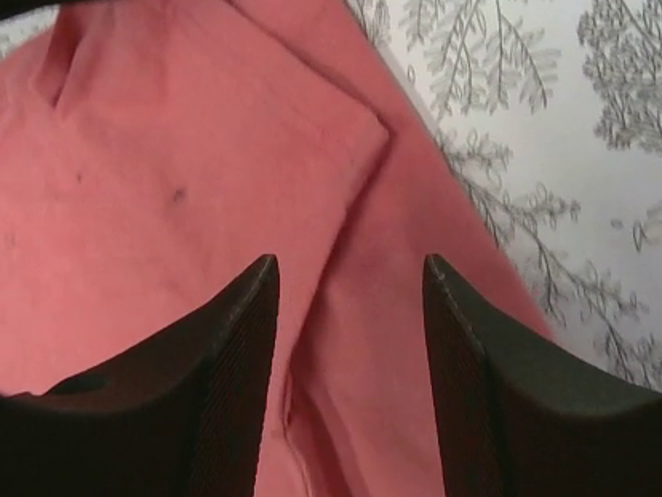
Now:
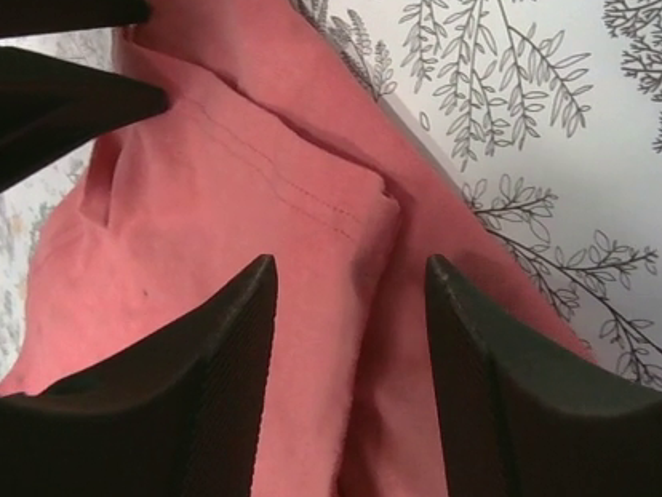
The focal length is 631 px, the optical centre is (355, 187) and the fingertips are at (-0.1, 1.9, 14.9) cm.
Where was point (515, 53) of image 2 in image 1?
[501, 37]
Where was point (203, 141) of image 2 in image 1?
[185, 45]
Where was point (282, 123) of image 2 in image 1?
[284, 49]
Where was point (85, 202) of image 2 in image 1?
[40, 76]
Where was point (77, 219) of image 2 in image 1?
out of view
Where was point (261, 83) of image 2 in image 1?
[264, 8]
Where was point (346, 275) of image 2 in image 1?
[324, 188]
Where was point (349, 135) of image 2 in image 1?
[346, 72]
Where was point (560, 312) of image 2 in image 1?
[498, 241]
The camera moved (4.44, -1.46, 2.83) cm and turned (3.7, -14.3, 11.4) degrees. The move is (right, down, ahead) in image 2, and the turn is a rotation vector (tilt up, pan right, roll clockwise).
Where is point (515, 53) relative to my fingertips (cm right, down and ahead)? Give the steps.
Same point in image 1: (501, 37)
Lens distortion: small
Without the rotation = (501, 37) rotated by (-3.7, 14.3, -11.4) degrees = (644, 24)
Disparity in x = 644 - 515 = 129 px
Pixels from centre = 644 - 355 = 289 px
Depth = (focal length × move right - pixels from centre × move ahead) / disparity = (631 × 4.44 - 289 × 2.83) / 129 = (2801.64 - 817.87) / 129 = 1983.77 / 129 = 15.4 cm
Right of the camera = (x - centre x) × depth / focal length = (515 - 355) × 15.4 / 631 = 3.9 cm
Down from the camera = (y - centre y) × depth / focal length = (53 - 187) × 15.4 / 631 = -3.3 cm
From the fingertips = (right, down, depth) - fingertips = (3.9, -3.3, 15.4) - (-0.1, 1.9, 14.9) = (4.0, -5.2, 0.5) cm
Between the fingers? no
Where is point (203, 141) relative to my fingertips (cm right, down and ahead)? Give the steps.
Same point in image 1: (185, 45)
Lens distortion: small
Without the rotation = (185, 45) rotated by (-3.7, 14.3, -11.4) degrees = (327, 111)
Disparity in x = 327 - 203 = 124 px
Pixels from centre = 327 - 355 = -28 px
Depth = (focal length × move right - pixels from centre × move ahead) / disparity = (631 × 4.44 - (-28) × 2.83) / 124 = (2801.64 - (-79.24)) / 124 = 2880.88 / 124 = 23.2 cm
Right of the camera = (x - centre x) × depth / focal length = (203 - 355) × 23.2 / 631 = -5.6 cm
Down from the camera = (y - centre y) × depth / focal length = (141 - 187) × 23.2 / 631 = -1.7 cm
From the fingertips = (right, down, depth) - fingertips = (-5.6, -1.7, 23.2) - (-0.1, 1.9, 14.9) = (-5.5, -3.6, 8.3) cm
Between the fingers? no
